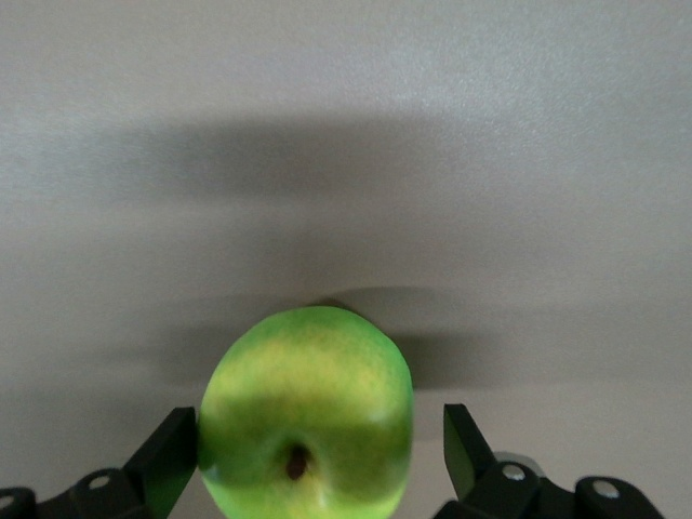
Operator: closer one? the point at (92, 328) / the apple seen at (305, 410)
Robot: the apple seen at (305, 410)
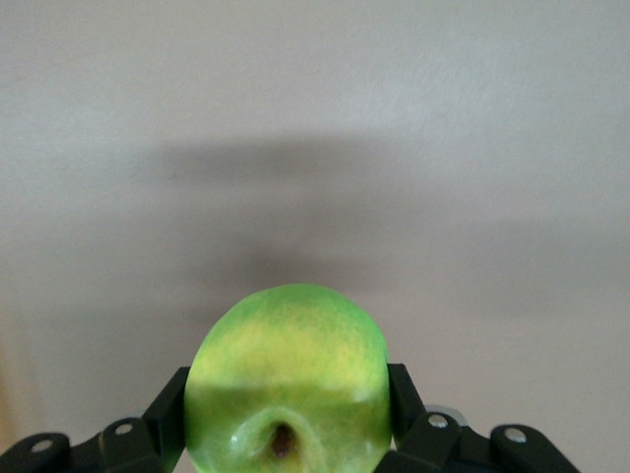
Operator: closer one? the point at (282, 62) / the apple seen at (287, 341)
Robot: the apple seen at (287, 341)
